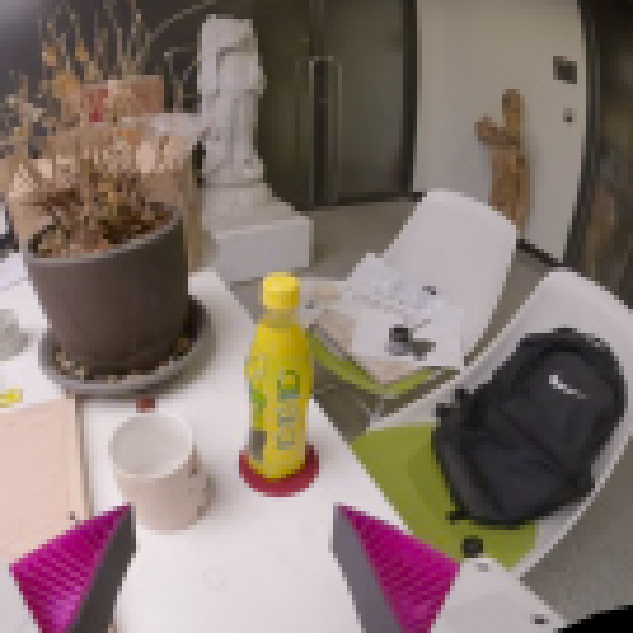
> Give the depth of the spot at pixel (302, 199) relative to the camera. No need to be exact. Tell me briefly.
The depth at the spot at pixel (302, 199) is 3.4 m.
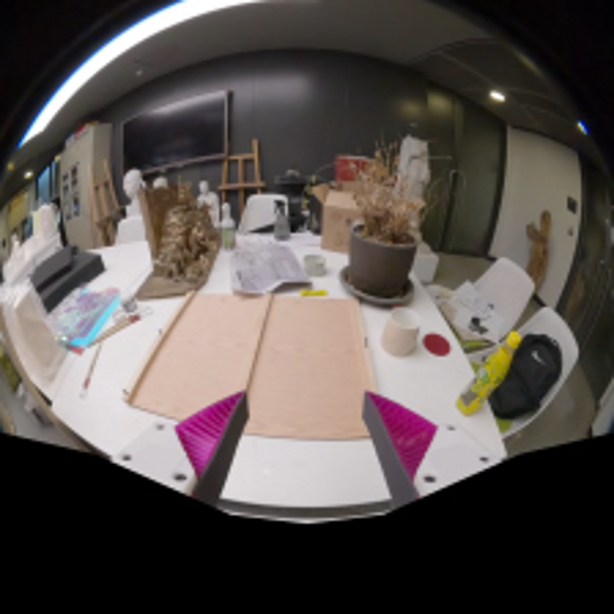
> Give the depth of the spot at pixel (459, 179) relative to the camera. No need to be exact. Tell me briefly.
The depth at the spot at pixel (459, 179) is 2.5 m.
